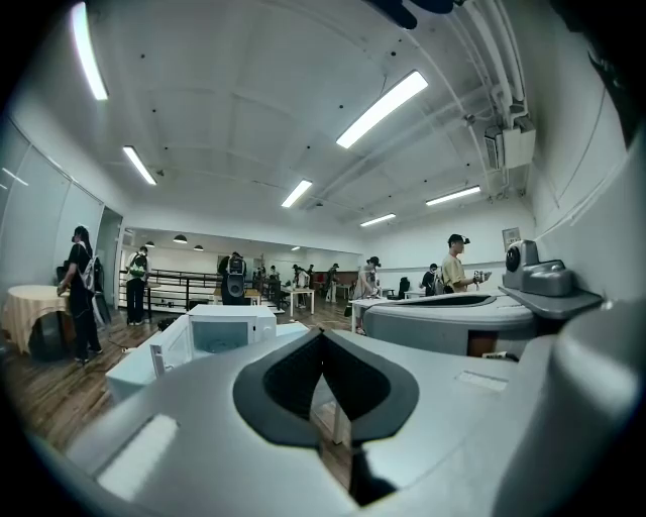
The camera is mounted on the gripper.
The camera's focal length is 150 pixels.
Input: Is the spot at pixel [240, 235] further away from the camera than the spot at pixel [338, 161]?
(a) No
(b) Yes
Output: b
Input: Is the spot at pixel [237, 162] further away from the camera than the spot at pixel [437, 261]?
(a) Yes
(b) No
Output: b
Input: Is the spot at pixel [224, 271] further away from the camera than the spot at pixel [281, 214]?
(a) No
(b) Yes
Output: a
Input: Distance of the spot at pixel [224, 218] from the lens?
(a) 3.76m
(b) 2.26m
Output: a
